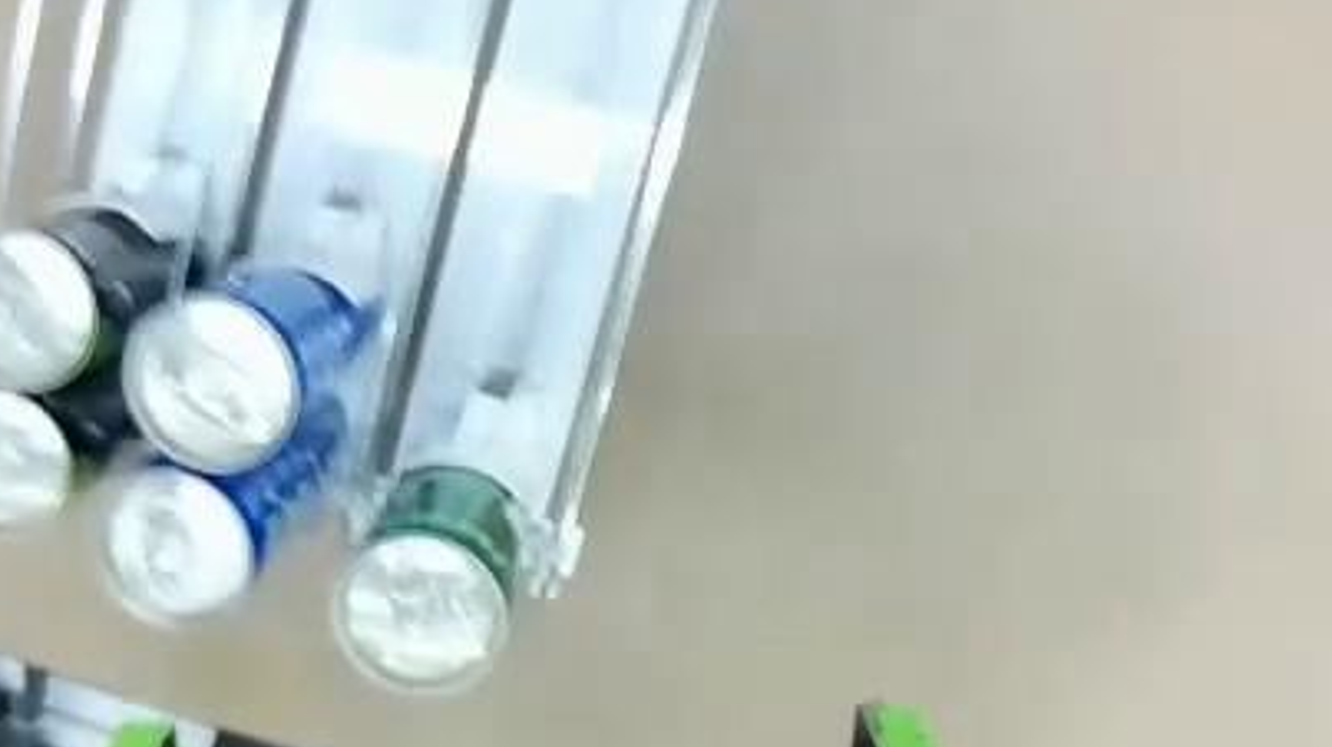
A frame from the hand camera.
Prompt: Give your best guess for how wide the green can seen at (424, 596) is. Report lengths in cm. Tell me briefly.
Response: Just about 4.6 centimetres.

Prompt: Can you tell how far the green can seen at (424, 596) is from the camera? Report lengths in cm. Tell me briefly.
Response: Around 34.5 centimetres.

